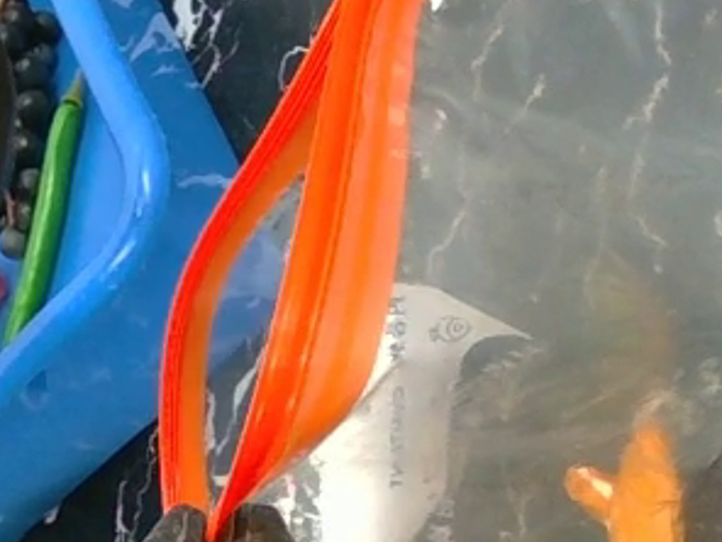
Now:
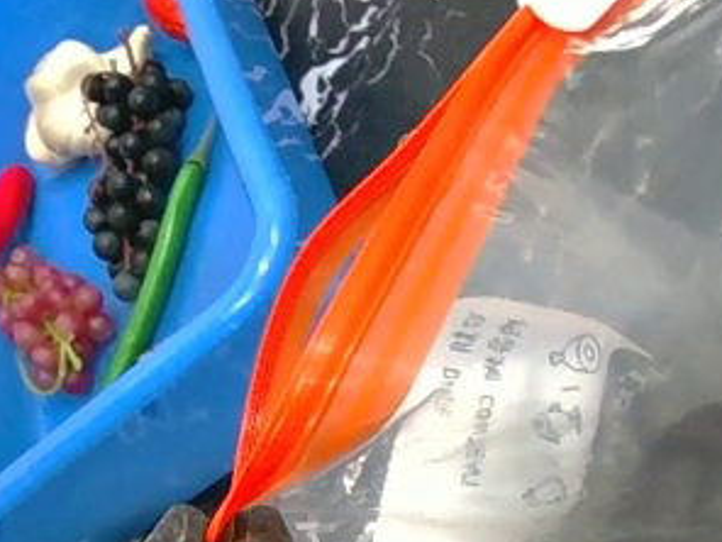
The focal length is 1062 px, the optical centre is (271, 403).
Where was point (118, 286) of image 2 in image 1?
[4, 243]
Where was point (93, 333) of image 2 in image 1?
out of view
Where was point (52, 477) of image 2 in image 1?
out of view
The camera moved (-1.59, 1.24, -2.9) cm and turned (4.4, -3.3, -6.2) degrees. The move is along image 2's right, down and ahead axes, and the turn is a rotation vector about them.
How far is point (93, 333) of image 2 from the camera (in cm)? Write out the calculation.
Same point in image 1: out of view, so can't triangulate
Estimated depth ≈ 64.5 cm
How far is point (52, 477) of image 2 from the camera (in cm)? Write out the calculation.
Same point in image 1: out of view, so can't triangulate
Estimated depth ≈ 46.1 cm
